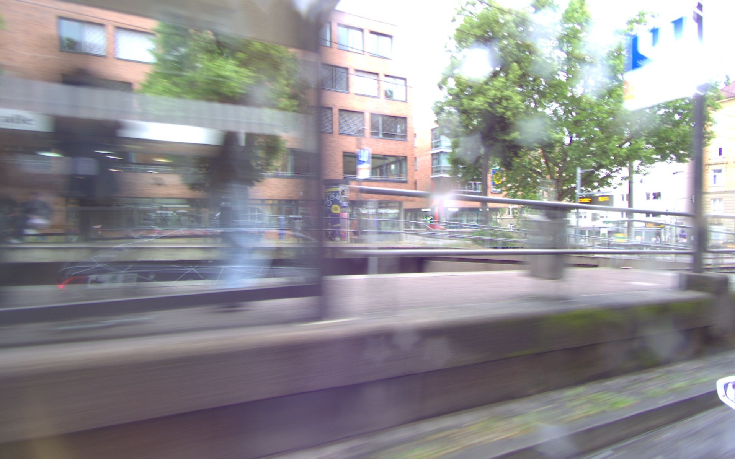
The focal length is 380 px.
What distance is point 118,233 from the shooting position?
2.35 meters

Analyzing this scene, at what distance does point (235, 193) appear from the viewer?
2885mm

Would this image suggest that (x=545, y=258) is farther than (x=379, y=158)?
No

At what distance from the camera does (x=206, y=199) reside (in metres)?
2.73

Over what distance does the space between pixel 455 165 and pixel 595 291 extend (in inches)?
834

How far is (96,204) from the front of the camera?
7.19 feet

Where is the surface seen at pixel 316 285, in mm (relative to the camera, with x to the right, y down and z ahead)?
(-352, 332, 2462)

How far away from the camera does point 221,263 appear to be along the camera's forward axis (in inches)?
117

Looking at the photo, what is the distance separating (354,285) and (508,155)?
24.3 meters

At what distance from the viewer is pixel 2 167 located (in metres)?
2.31

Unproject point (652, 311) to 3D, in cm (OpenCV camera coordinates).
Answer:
(288, 78, 385)

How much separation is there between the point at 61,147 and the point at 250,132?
1042mm

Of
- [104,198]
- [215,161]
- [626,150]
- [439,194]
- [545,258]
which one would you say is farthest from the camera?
[439,194]

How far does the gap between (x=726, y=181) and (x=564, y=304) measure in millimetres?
66197

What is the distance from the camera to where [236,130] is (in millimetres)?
2284

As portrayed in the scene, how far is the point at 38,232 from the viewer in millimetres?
2160

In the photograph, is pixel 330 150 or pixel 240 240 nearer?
pixel 330 150

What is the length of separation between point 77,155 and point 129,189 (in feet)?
1.02

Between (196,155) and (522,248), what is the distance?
307 cm

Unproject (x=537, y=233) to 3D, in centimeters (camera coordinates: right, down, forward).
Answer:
(162, 1, 364)

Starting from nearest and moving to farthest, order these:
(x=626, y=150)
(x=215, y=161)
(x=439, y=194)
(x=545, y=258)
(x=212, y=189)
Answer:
(x=215, y=161) → (x=212, y=189) → (x=545, y=258) → (x=626, y=150) → (x=439, y=194)

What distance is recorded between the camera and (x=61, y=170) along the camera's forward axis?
2.14 metres

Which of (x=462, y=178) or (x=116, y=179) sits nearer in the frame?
(x=116, y=179)
